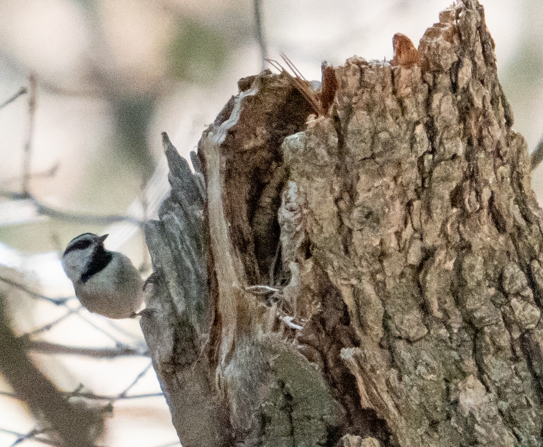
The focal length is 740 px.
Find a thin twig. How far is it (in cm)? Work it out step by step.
Position in the image: (30, 133)
Edge pixels: (25, 193), (33, 73)
Span in the image = √((33 − 25)² + (193 − 73)²) = 120 px
Physical span ≈ 11.0 cm
Distance from the camera = focal length × physical span / span in the image = 740 × 11.0 / 120 = 67.8 cm
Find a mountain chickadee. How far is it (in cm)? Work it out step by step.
Position in the image: (102, 278)
Edge pixels: (70, 240), (135, 314)
Span in the image = √((135 − 70)² + (314 − 240)²) = 98 px
Physical span ≈ 10.0 cm
Distance from the camera = focal length × physical span / span in the image = 740 × 10.0 / 98 = 75.5 cm
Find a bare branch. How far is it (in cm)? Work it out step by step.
Position in the image: (85, 351)
Edge pixels: (30, 346), (147, 354)
Span in the image = √((147 − 30)² + (354 − 346)²) = 117 px
Physical span ≈ 11.8 cm
Distance from the camera = focal length × physical span / span in the image = 740 × 11.8 / 117 = 74.6 cm
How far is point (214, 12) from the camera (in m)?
0.668
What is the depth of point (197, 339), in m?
0.557
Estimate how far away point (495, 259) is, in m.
0.498
